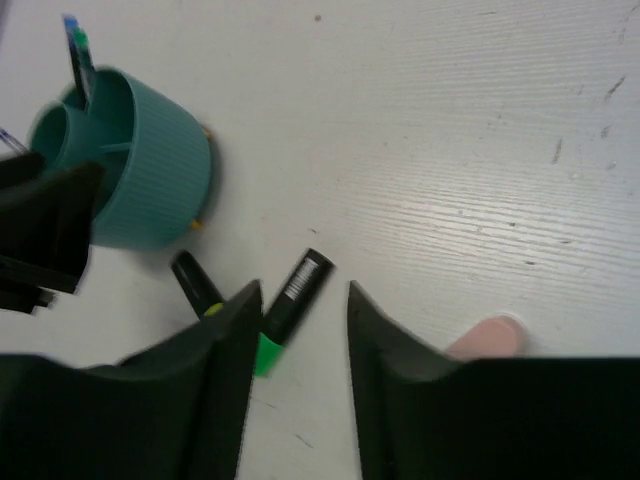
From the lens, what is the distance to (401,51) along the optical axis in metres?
0.29

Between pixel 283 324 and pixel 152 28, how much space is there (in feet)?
1.32

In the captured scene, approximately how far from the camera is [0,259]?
0.652 ft

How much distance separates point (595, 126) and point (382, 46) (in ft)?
0.53

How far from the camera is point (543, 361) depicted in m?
0.03

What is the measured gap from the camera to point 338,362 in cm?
27.9

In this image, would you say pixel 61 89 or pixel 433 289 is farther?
pixel 61 89

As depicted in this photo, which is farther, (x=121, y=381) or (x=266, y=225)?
(x=266, y=225)

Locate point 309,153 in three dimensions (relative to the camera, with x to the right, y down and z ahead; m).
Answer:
(-0.009, -0.075, 0.320)

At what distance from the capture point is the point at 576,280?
0.21 metres

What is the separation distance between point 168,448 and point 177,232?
292 mm

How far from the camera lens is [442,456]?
1.76 inches

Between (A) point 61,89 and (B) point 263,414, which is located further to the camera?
(A) point 61,89

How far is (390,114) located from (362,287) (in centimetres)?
12.9

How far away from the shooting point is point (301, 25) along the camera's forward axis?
1.137 feet

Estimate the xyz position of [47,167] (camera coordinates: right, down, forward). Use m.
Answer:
(-0.224, -0.064, 0.318)

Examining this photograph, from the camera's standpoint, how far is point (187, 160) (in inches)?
12.43
